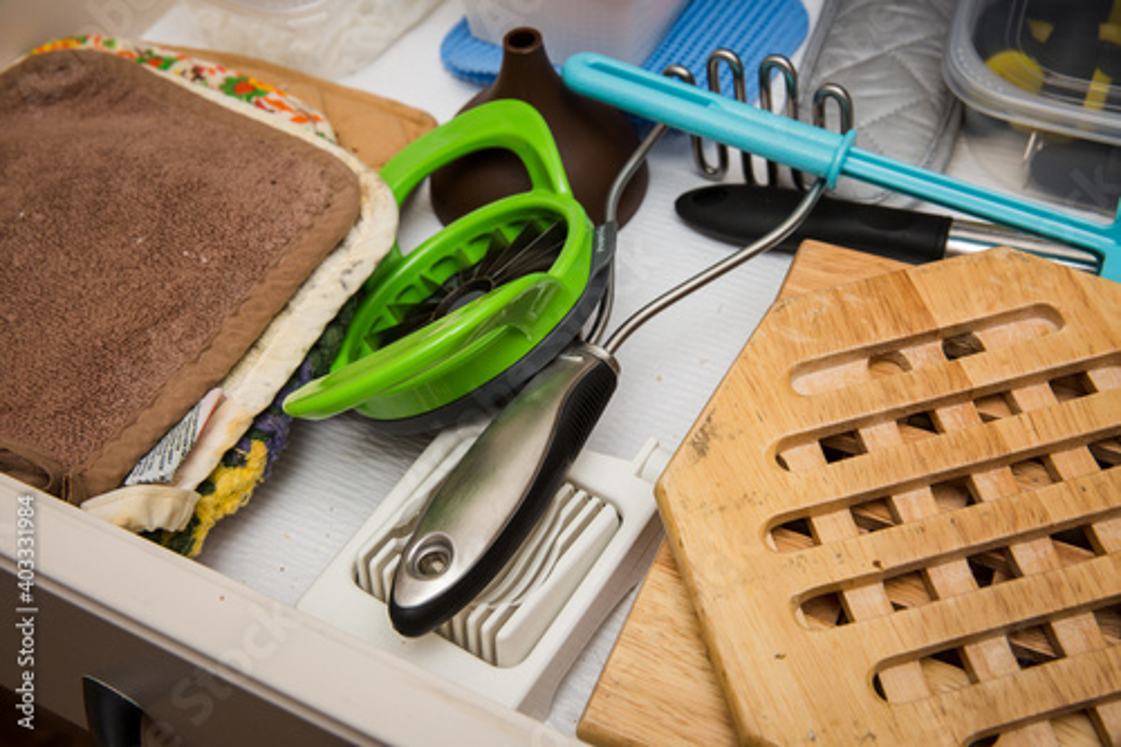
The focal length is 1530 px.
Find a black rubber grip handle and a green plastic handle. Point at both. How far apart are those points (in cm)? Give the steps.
Black rubber grip handle: at (821, 223), depth: about 58.5 cm
Green plastic handle: at (483, 135), depth: about 60.1 cm
Difference in the image plane: about 13.5 cm
Depth difference = 60.1 - 58.5 = 1.6 cm
Distance = sqrt(difference in the image plane^2 + depth difference^2) = sqrt(13.5^2 + 1.6^2) = 13.6 cm
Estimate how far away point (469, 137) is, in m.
0.604
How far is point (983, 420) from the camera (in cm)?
48.9
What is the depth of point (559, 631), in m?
0.492
